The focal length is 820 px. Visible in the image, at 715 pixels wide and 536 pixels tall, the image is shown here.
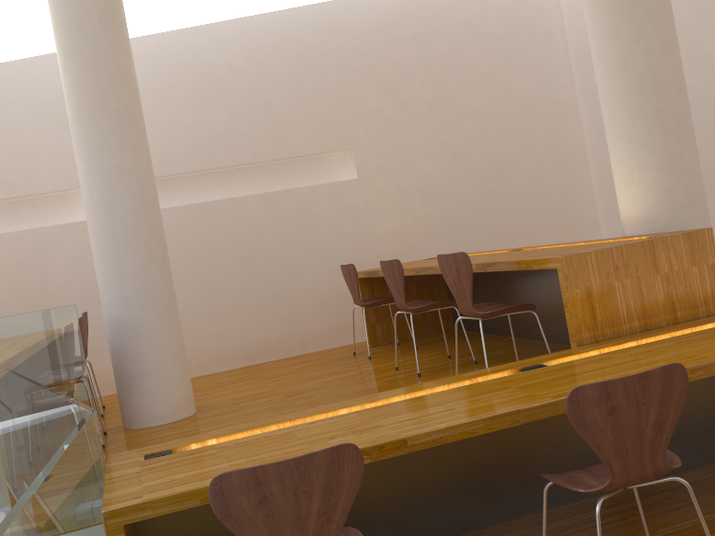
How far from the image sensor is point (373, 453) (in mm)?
2352

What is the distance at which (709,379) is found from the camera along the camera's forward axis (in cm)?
352

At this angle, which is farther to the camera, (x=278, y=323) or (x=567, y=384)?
(x=278, y=323)

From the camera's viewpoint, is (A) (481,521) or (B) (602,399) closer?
(B) (602,399)

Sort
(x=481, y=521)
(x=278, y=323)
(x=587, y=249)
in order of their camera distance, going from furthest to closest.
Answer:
(x=278, y=323) > (x=587, y=249) > (x=481, y=521)

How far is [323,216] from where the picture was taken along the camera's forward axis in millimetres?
6890

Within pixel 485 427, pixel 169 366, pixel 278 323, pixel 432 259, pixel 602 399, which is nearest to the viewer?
pixel 602 399

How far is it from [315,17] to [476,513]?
4.90 metres

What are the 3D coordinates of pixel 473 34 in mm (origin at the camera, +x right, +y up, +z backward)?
(1043, 2104, -7308)

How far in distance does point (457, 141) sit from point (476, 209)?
627 millimetres

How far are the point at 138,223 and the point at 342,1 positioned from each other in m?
3.31

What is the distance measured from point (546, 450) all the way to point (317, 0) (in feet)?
16.3

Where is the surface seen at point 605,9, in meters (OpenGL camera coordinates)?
(1.25, 1.31, -4.12)

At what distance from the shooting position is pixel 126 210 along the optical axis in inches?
182

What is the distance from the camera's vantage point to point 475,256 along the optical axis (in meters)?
5.11

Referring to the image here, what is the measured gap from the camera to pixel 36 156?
6.28 m

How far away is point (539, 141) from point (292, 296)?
2.70 meters

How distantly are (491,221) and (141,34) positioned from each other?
3400 mm

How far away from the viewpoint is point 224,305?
6.65 meters

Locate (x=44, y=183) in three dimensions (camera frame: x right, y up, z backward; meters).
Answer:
(-2.43, 0.66, -6.29)

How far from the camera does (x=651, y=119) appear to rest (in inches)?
160

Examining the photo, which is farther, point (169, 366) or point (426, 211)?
point (426, 211)

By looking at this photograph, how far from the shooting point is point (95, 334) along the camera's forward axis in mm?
6369
